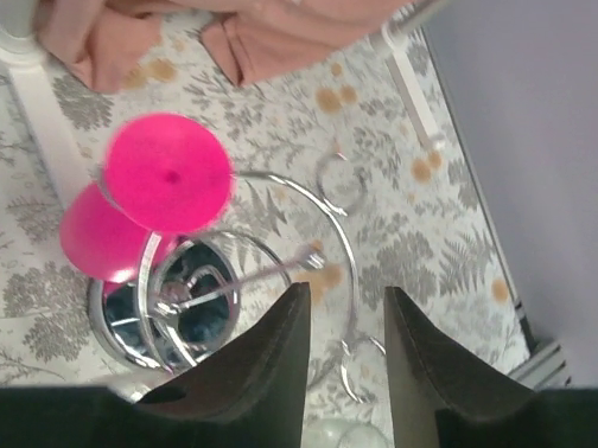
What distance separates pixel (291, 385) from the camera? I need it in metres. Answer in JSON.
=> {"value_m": 0.099}
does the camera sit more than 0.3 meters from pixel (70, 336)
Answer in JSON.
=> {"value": true}
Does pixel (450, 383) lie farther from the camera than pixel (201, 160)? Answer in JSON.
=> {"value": false}
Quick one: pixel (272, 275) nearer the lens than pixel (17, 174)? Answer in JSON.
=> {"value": false}
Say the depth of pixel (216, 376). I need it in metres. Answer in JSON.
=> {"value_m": 0.083}
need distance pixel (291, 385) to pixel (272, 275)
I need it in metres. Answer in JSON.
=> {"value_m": 0.507}
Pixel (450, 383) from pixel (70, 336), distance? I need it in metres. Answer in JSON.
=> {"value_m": 0.479}
